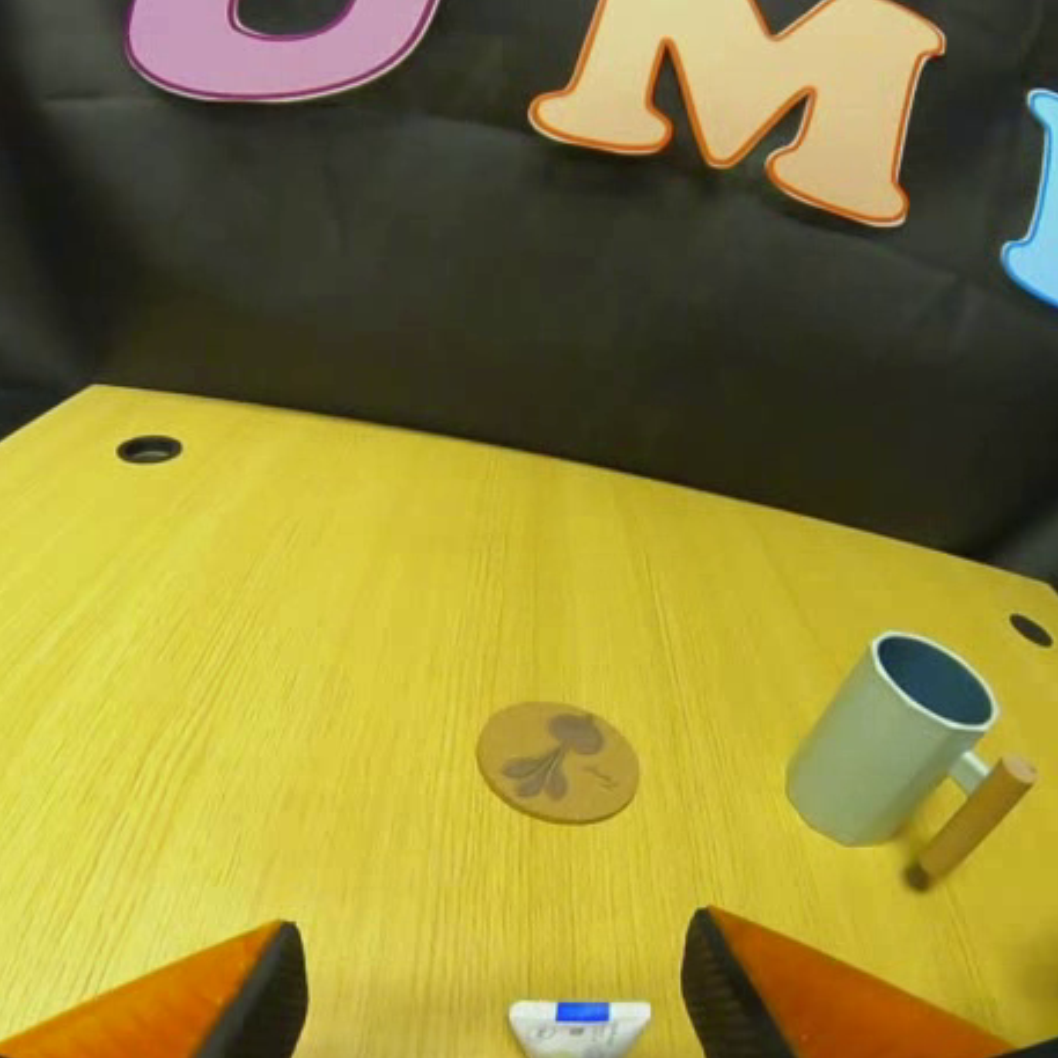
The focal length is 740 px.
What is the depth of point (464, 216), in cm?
51.6
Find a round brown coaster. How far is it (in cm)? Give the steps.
Pixel: (559, 762)
Edge pixels: (479, 736), (635, 788)
Span in pixels = sqrt((635 - 479)**2 + (788 - 736)**2) = 164 px
True span ~ 8.0 cm
Distance from the camera = focal length * true span / span in pixels = 740 * 8.0 / 164 = 36.1 cm
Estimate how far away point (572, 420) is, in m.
0.65
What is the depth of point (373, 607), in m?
0.42
